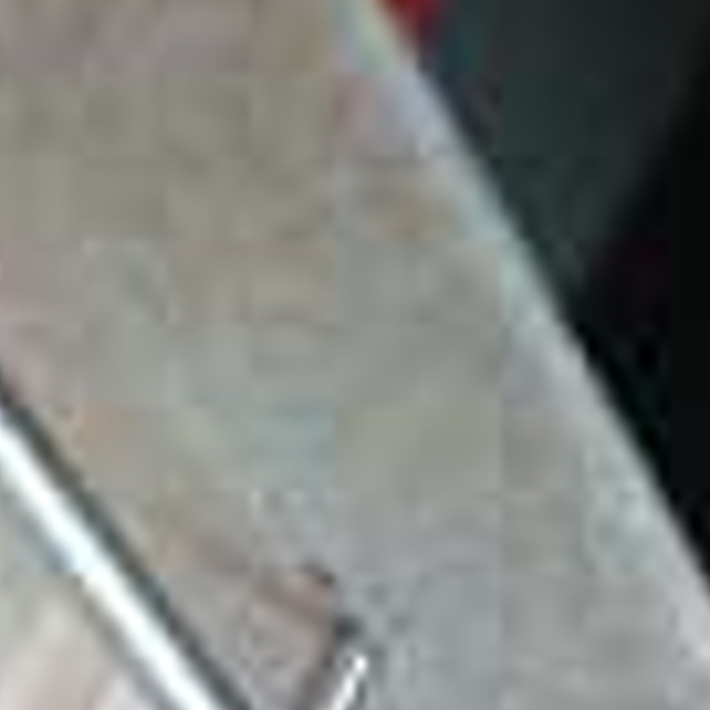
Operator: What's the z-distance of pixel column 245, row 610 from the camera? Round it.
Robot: 0.30 meters or so.
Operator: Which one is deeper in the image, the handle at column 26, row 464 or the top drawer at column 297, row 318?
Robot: I think the handle.
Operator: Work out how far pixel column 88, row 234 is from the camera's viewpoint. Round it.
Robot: Close to 0.22 meters.
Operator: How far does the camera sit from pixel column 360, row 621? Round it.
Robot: The depth is 0.24 meters.
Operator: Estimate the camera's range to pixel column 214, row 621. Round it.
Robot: Its depth is about 0.33 meters.
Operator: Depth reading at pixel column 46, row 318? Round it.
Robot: Roughly 0.26 meters.
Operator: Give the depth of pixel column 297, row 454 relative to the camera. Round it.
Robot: That's 0.21 meters.
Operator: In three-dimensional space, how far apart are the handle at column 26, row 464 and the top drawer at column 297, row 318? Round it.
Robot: Somewhere around 0.06 meters.
